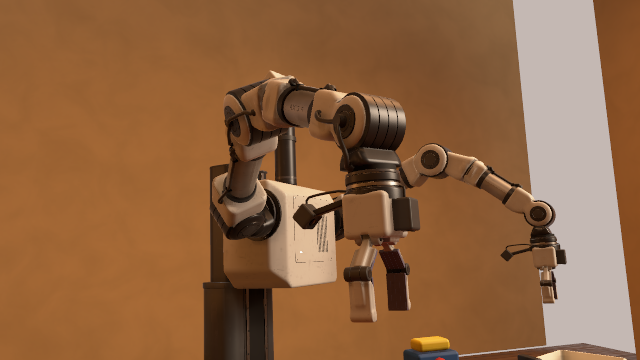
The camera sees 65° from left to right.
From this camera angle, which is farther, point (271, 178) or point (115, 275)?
point (271, 178)

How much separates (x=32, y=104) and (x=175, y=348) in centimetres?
224.5

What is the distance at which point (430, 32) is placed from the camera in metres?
5.154

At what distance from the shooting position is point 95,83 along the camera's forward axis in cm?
413.7

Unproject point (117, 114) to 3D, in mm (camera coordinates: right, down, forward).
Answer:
(-1673, -541, 4151)

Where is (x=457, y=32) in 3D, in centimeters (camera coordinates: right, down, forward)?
(143.7, -154.2, 525.1)

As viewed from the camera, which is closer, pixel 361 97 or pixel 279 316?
pixel 361 97

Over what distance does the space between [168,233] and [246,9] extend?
2140mm

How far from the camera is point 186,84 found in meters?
4.352

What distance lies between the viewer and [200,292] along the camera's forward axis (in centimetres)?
413.5

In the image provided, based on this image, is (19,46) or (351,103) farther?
(19,46)

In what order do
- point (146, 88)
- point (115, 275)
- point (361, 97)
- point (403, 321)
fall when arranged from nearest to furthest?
point (361, 97) → point (115, 275) → point (146, 88) → point (403, 321)

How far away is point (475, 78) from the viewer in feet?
17.165

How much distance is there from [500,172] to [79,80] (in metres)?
4.025

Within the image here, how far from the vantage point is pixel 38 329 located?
3.763 m

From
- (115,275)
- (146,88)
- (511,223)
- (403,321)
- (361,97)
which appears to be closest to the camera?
(361,97)

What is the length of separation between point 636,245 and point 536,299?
4.529 feet

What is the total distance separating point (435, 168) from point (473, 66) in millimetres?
4222

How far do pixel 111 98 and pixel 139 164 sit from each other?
0.595 meters

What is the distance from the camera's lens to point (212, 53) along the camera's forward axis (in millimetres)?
4459

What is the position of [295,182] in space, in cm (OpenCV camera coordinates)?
(-6.8, 0.7, 139.4)

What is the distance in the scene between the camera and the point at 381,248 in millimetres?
4652

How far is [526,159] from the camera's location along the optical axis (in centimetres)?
526.8
